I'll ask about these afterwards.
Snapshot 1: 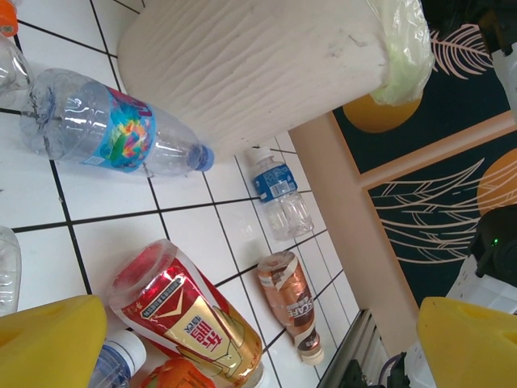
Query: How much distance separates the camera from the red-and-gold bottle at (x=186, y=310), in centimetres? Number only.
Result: 24.3
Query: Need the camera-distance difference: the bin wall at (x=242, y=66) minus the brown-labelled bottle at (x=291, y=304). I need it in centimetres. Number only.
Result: -10.7
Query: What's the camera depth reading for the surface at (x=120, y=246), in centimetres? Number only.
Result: 29.4
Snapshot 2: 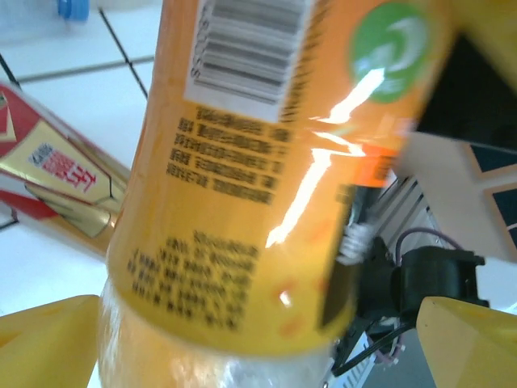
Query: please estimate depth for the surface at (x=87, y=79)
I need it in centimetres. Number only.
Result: 28.3
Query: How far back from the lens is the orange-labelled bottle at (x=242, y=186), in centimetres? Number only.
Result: 5.7
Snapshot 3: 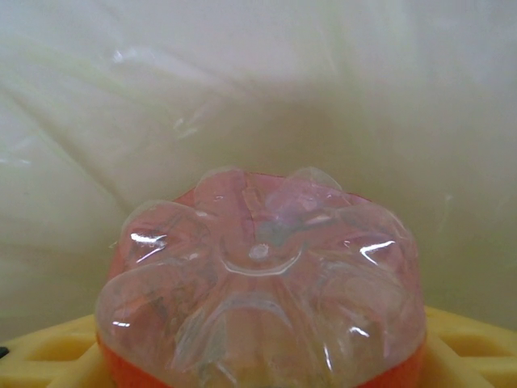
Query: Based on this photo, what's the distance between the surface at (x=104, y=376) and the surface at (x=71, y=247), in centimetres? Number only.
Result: 9.9
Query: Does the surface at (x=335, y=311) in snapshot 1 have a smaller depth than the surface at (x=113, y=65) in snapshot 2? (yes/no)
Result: no
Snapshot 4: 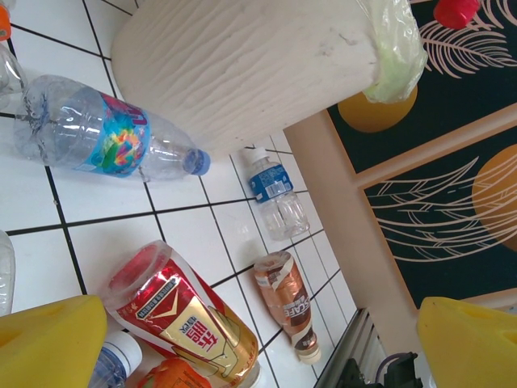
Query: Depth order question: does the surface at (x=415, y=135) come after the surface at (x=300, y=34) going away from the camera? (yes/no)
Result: yes
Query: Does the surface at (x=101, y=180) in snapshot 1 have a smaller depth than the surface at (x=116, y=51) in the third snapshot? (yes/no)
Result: no
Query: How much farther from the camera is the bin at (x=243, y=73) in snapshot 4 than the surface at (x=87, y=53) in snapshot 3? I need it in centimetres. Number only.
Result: 22.7
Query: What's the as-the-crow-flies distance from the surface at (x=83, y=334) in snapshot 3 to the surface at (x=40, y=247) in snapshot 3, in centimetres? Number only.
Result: 8.4
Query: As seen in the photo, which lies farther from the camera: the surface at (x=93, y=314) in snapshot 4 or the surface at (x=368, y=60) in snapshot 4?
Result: surface at (x=368, y=60) in snapshot 4
